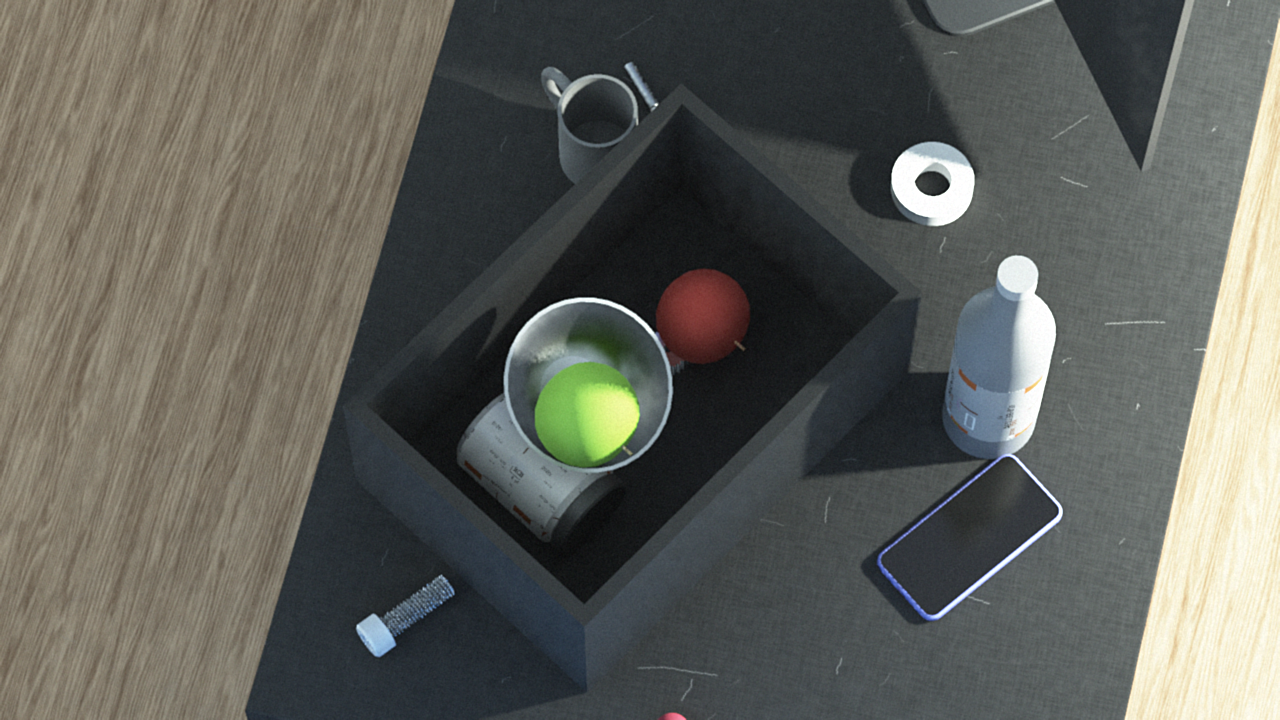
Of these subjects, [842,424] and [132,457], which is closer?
[842,424]

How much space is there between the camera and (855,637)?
11.679ft

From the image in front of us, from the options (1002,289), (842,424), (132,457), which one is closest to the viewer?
(1002,289)

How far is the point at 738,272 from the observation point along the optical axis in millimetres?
3671

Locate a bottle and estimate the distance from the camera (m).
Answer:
(999, 364), 3.433 m

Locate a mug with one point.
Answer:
[589, 118]

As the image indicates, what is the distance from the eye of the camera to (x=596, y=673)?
3.52 metres

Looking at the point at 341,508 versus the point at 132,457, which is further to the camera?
the point at 132,457

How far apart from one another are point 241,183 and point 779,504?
1.01 meters

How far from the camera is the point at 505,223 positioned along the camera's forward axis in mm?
3691

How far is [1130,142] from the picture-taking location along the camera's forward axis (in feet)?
11.86

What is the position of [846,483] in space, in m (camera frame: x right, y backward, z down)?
(0.167, -3.607, 0.100)

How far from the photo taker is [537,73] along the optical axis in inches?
147.26

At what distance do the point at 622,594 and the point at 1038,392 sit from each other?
1.240 feet

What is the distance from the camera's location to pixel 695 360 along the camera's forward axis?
11.769 ft

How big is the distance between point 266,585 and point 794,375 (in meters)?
0.82

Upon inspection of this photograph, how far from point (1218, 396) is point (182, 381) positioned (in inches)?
39.74

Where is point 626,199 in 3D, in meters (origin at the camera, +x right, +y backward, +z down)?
(-0.011, -3.606, -0.130)

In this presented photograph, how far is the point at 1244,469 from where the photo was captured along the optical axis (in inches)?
169.74
